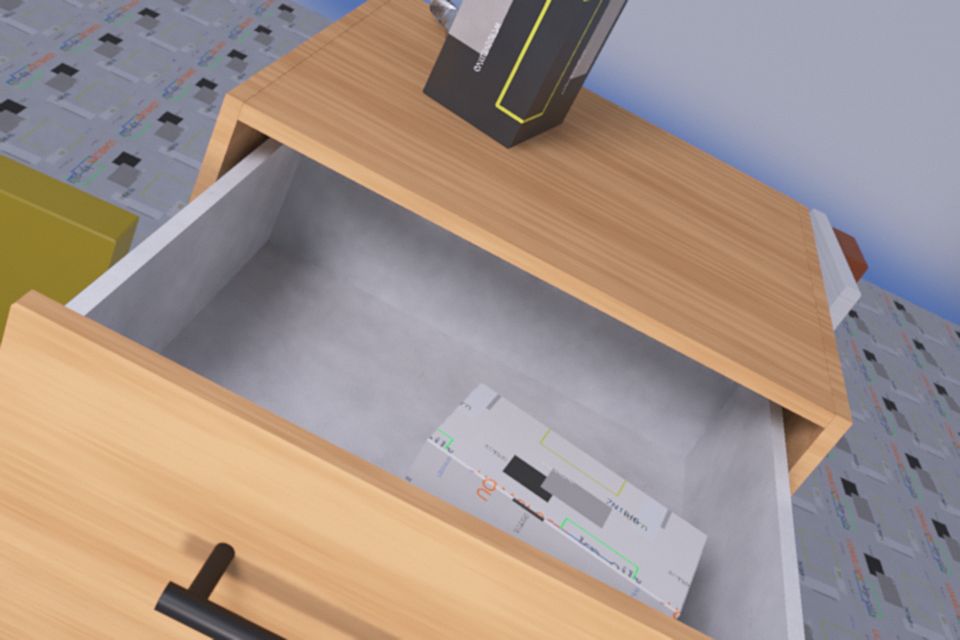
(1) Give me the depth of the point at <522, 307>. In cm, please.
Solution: Approximately 64.6 centimeters.
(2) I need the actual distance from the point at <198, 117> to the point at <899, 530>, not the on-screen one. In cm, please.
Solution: Approximately 283.4 centimeters.
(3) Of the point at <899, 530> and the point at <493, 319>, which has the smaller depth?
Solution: The point at <493, 319>.
